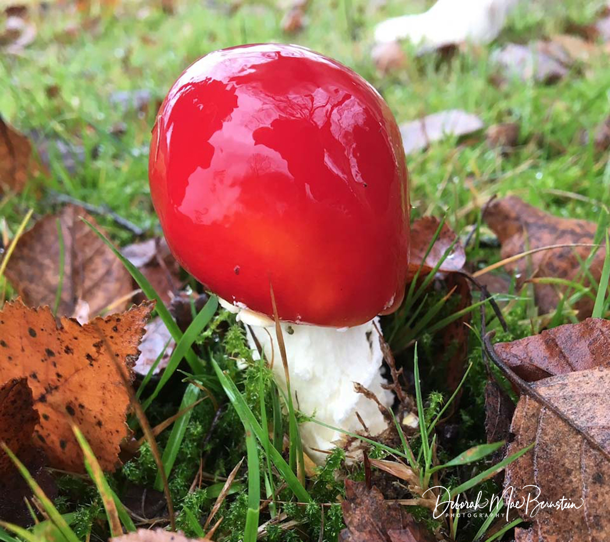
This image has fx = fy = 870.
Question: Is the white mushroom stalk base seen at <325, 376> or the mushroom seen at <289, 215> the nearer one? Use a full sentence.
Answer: Comparing the white mushroom stalk base seen at <325, 376> with the mushroom seen at <289, 215>, the nearer to the camera is the mushroom.

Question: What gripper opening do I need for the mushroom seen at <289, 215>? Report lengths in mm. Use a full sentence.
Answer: To fit around the mushroom seen at <289, 215>, the fingers should spread 48 mm.

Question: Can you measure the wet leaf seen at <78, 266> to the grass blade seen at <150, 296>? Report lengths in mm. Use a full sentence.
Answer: From the wet leaf seen at <78, 266> to the grass blade seen at <150, 296> it is 64 mm.

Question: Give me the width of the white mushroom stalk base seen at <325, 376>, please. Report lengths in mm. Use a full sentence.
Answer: For the white mushroom stalk base seen at <325, 376>, the width is 27 mm.

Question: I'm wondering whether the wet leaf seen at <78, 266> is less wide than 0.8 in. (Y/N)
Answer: N

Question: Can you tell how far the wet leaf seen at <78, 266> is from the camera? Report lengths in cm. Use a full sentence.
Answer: Measured from the camera, the wet leaf seen at <78, 266> is 25.2 cm away.

